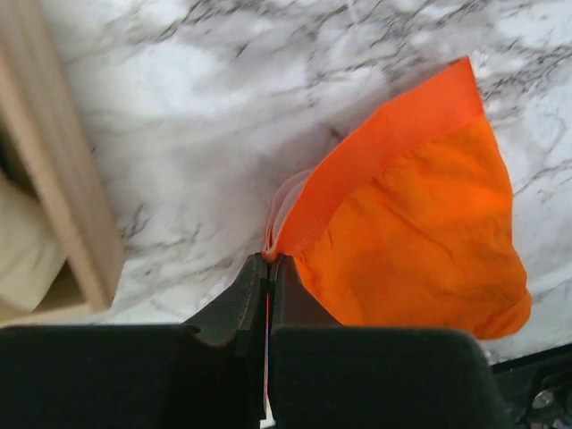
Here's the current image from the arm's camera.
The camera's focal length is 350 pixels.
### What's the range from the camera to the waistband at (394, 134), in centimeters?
18.1 cm

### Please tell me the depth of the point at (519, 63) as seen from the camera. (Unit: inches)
7.9 in

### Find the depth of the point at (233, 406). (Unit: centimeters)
6.0 cm

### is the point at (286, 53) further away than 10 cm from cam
yes

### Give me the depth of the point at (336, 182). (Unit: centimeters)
17.6 cm

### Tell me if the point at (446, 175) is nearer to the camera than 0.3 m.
yes

